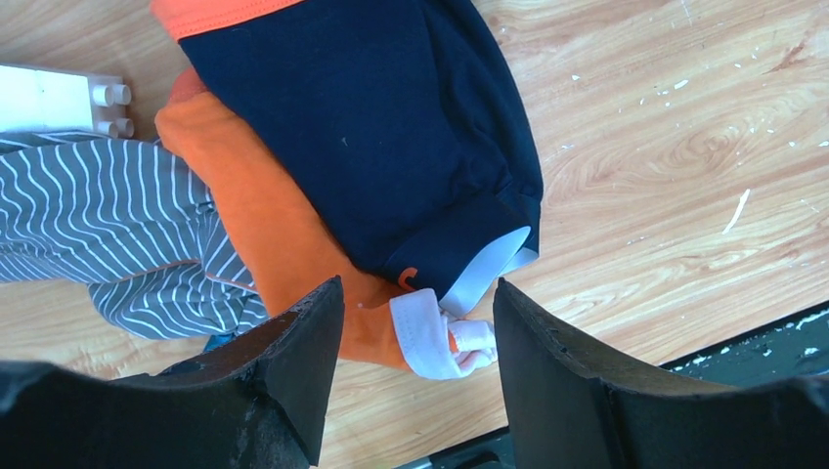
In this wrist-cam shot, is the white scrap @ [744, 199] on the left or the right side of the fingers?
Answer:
right
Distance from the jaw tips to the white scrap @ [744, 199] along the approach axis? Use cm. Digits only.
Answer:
12.7
